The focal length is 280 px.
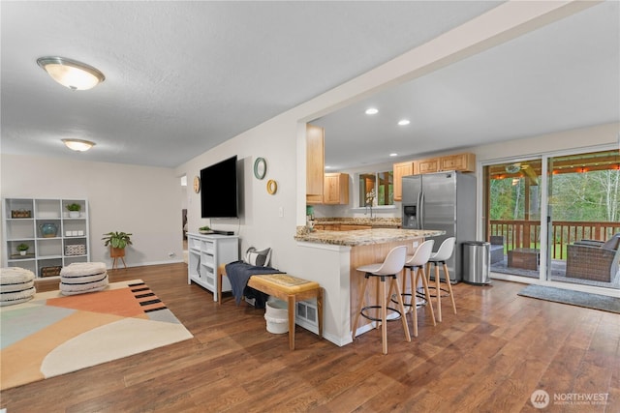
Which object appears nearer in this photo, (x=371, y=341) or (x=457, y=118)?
(x=371, y=341)

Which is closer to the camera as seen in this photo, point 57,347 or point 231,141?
point 57,347

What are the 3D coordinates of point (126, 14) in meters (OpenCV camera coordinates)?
(-1.09, -1.14, 1.63)

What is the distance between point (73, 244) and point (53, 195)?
1.11 meters

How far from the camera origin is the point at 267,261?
3.61 metres

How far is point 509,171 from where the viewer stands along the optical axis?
5.04 m

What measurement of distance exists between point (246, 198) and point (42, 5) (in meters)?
2.86

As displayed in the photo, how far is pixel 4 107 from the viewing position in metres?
3.03

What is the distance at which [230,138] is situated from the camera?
14.9ft

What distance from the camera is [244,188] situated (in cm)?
420

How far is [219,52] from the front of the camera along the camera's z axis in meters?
2.07

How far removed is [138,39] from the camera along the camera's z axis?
189 cm

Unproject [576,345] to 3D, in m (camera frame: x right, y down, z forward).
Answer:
(2.47, 1.29, 2.56)

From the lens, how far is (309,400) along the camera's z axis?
183 cm

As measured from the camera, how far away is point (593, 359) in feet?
7.64

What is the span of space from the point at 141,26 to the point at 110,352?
2645 millimetres

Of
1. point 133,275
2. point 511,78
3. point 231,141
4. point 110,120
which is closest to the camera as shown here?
point 511,78

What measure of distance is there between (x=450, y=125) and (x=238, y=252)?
3.63 meters

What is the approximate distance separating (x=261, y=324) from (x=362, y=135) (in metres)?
3.07

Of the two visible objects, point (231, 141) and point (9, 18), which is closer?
point (9, 18)

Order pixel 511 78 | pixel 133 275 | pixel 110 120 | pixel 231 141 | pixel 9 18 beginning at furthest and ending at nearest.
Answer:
pixel 133 275, pixel 231 141, pixel 110 120, pixel 511 78, pixel 9 18

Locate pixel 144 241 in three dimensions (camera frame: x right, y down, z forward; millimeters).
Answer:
(-4100, 866, 6859)

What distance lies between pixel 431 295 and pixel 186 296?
3570 millimetres
